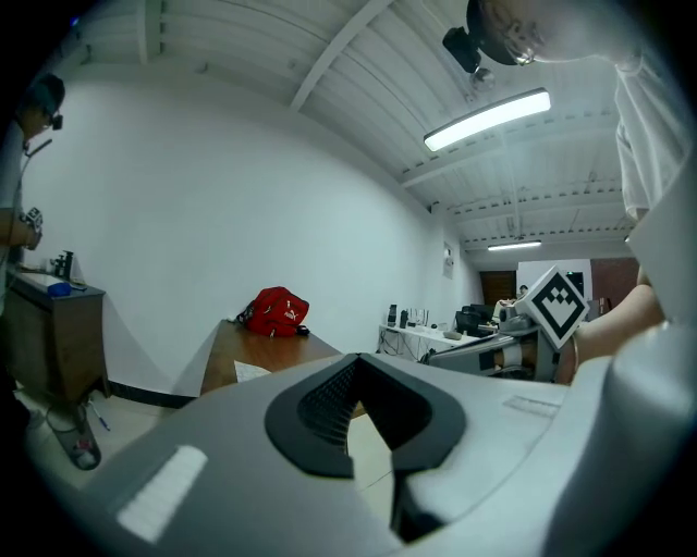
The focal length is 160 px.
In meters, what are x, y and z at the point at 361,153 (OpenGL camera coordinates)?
(0.116, 1.480, -1.695)

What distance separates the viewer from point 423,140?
1.52 meters

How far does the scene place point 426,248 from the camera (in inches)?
98.85

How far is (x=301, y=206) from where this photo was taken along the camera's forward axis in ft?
4.17

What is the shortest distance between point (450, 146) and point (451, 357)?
7.877 ft

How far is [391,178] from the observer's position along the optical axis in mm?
2021

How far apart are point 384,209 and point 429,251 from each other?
3.934ft

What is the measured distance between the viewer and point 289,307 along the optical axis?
0.98 meters

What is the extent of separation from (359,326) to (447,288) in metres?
1.83

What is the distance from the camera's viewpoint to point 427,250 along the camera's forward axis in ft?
8.33

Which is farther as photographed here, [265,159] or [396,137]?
[396,137]

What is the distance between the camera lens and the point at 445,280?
8.346ft

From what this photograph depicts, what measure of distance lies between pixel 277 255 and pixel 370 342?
1.31m

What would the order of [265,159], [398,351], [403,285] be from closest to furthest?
1. [265,159]
2. [398,351]
3. [403,285]

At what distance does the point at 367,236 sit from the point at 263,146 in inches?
50.88

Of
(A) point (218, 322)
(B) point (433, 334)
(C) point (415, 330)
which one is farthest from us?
(C) point (415, 330)

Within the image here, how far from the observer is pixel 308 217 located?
1315mm

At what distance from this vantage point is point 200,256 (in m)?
0.84

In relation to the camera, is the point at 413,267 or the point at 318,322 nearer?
the point at 318,322

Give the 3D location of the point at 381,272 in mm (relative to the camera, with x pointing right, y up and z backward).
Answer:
(344, 55, -1842)

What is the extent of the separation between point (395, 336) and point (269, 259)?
1571 mm

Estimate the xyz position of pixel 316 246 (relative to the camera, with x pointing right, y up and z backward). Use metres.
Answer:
(-0.295, 0.262, -1.358)

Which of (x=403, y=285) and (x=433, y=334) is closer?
(x=433, y=334)
